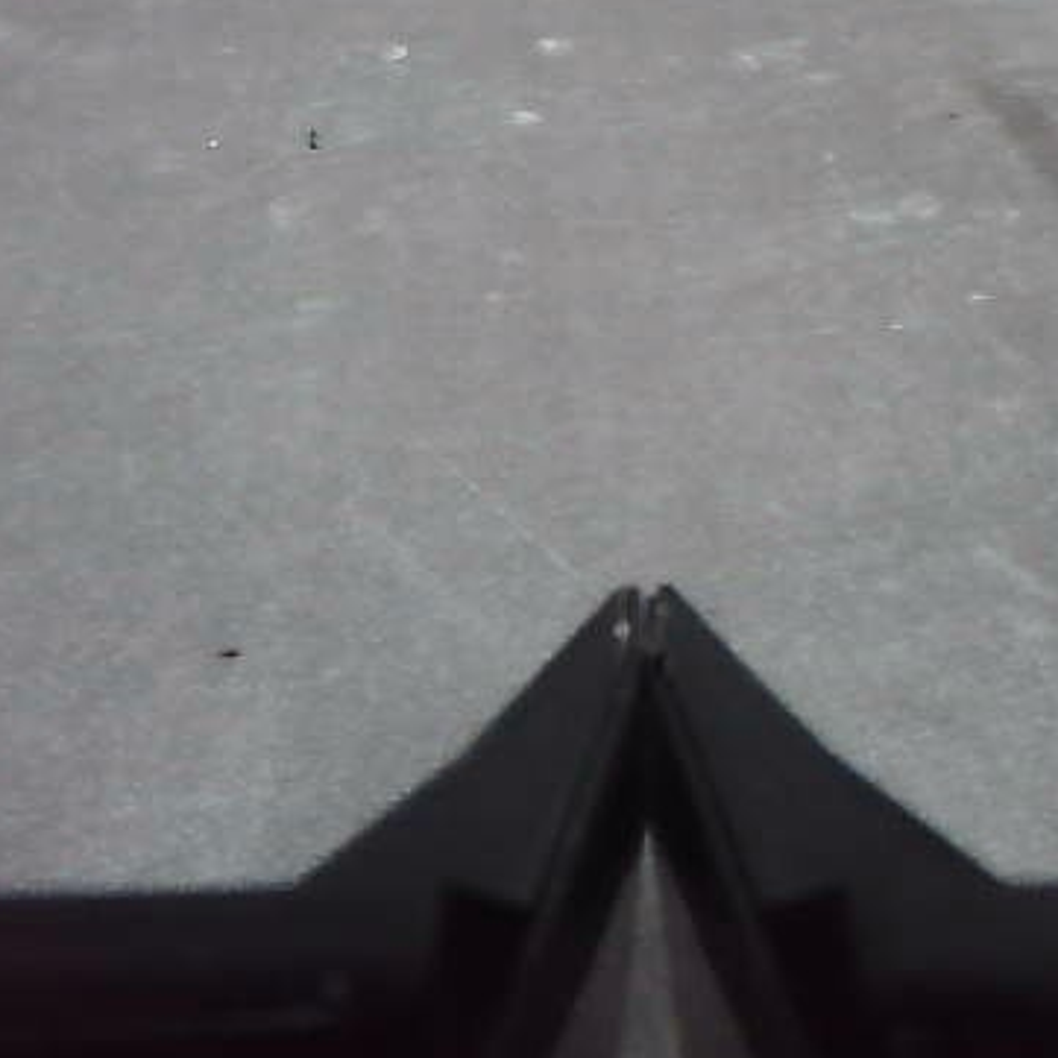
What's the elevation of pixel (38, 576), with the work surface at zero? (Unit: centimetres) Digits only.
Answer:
0.0
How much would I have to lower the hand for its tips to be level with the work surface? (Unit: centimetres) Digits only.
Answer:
11.2
